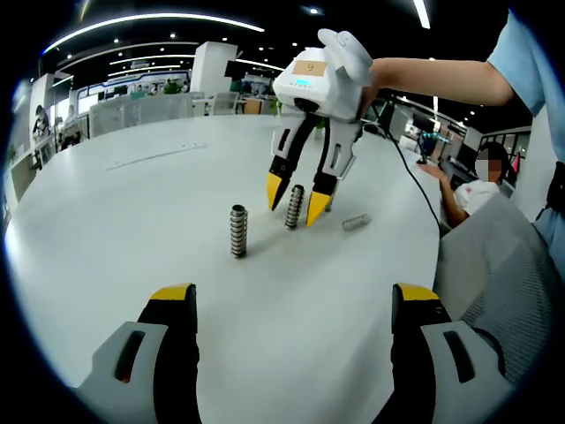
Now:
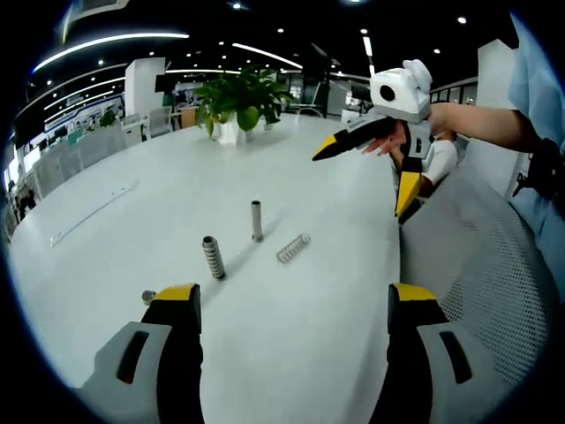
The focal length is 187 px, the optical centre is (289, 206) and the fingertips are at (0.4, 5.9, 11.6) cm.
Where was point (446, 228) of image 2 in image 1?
[476, 243]
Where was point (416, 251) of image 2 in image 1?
[449, 266]
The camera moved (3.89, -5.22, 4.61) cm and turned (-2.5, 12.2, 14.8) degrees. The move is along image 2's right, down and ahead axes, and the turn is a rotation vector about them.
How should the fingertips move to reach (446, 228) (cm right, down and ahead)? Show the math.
Match in image 1: (476, 243)
Lens distortion: too large to triangulate
Depth ≈ 18.8 cm
Right of the camera ≈ 21.3 cm
Down from the camera ≈ 3.0 cm
Offset = (right, down, depth) − fingertips = (21.3, 3.0, 18.8) − (0.4, 5.9, 11.6) = (20.9, -2.9, 7.2) cm
Would the fingertips close on that exact spot? no
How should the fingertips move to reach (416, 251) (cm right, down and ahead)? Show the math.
Match in image 1: (449, 266)
Lens distortion: too large to triangulate
Depth ≈ 22.5 cm
Right of the camera ≈ 18.6 cm
Down from the camera ≈ 6.6 cm
Offset = (right, down, depth) − fingertips = (18.6, 6.6, 22.5) − (0.4, 5.9, 11.6) = (18.2, 0.7, 10.9) cm
Would the fingertips close on that exact spot? no
